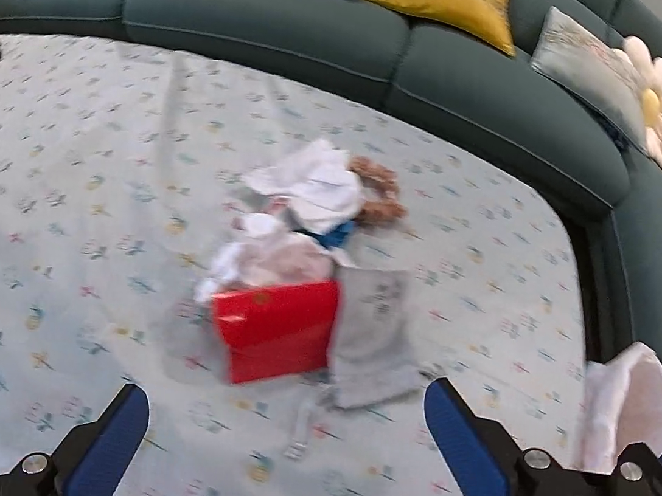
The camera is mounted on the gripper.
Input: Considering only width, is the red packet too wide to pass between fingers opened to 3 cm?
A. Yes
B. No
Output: A
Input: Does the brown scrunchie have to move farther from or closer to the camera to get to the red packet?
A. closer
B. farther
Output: A
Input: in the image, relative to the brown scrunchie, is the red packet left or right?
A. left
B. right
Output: A
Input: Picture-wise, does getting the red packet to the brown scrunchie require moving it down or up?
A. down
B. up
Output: B
